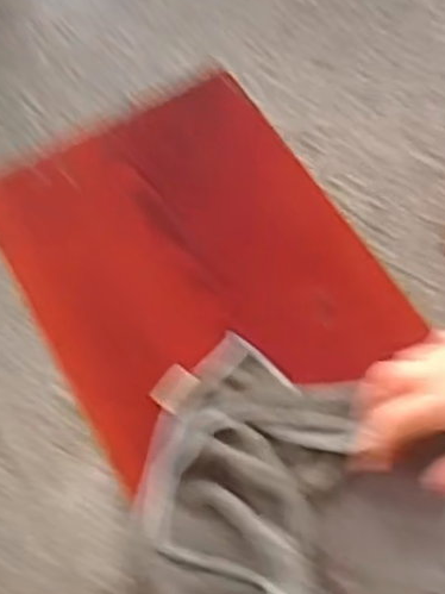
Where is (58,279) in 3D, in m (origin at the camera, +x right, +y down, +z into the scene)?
(-0.112, -0.012, 0.610)

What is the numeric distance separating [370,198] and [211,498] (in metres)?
0.699

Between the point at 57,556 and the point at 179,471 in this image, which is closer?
the point at 179,471

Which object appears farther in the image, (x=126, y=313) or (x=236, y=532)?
(x=126, y=313)

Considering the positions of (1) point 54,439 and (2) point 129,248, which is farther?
(1) point 54,439

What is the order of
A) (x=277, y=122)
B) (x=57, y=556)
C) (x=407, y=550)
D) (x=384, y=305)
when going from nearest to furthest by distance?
(x=407, y=550), (x=384, y=305), (x=57, y=556), (x=277, y=122)

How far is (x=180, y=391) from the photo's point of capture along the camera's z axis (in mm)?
564

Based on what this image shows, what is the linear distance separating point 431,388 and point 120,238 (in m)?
0.258

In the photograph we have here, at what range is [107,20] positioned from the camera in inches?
49.31

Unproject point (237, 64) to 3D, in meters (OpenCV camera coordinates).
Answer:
(0.021, -0.322, 1.227)

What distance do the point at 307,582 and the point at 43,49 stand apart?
0.933m

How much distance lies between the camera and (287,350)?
0.586 meters

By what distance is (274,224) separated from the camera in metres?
0.625

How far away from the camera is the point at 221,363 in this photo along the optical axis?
575 mm

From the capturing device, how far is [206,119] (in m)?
0.652

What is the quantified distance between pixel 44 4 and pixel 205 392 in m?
0.883

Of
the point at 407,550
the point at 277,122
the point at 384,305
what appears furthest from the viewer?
the point at 277,122

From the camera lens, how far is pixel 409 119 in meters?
1.215

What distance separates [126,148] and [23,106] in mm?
599

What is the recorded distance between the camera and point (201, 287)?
61.0cm

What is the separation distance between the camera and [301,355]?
58.3 centimetres

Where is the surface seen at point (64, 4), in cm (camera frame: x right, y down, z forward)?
(-22.8, -42.5, 126.3)

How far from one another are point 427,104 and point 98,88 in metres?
0.450
